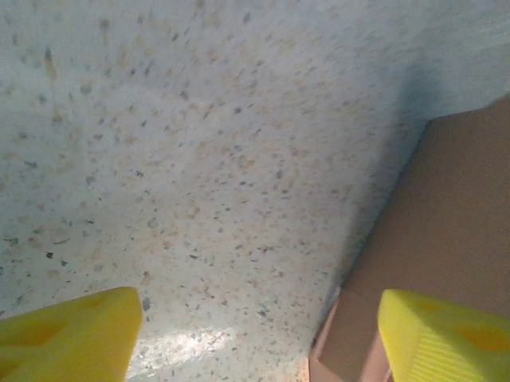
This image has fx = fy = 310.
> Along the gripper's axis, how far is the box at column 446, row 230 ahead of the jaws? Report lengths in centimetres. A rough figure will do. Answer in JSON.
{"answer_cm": 7}
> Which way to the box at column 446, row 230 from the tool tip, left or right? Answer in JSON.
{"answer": "right"}
